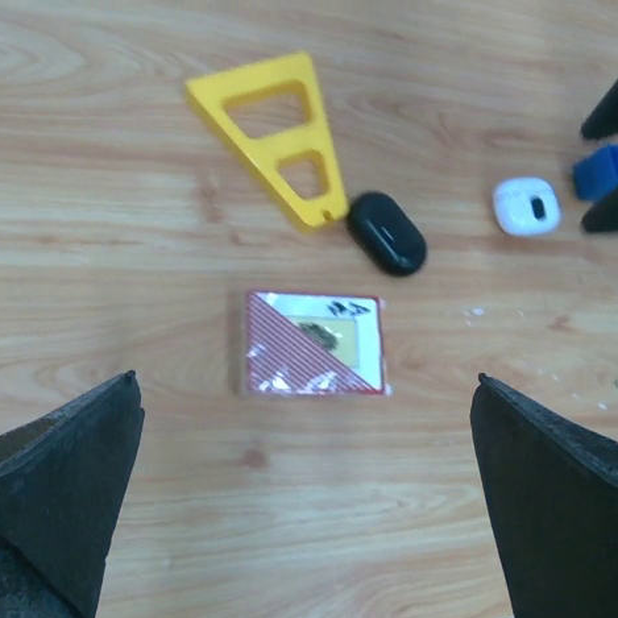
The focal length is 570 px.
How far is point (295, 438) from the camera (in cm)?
35.8
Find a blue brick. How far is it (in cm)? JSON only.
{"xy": [617, 161], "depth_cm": 45.1}
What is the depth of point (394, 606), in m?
0.35
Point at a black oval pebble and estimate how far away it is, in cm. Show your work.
Position in the image: (389, 237)
Edge pixels: (355, 199), (418, 267)
Size in the image = sqrt((418 - 355)^2 + (267 - 199)^2) = 93 px
Physical size: about 6.3 cm
Distance = focal length * physical size / size in the image = 570 * 6.3 / 93 = 38.6 cm
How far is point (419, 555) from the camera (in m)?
0.36
